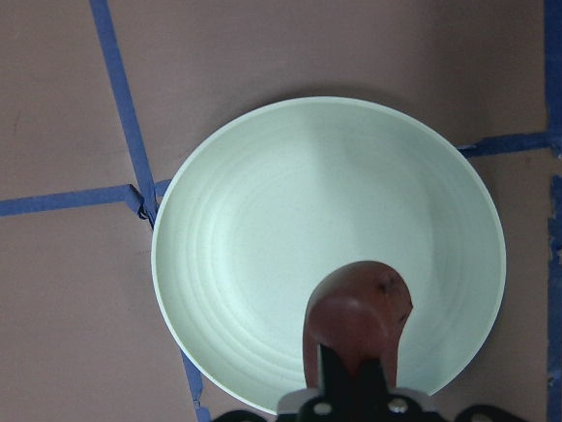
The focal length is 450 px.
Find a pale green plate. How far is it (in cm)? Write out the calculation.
Position in the image: (308, 186)
Edge pixels: (153, 270), (500, 230)
Span in pixels = sqrt((500 - 153)^2 + (270 - 230)^2) = 349 px
Physical span: about 19.3 cm
Distance = focal length * physical span / span in pixels = 450 * 19.3 / 349 = 24.9 cm
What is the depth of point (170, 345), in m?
0.304
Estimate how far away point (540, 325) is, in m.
0.282
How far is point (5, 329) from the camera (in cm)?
30.8
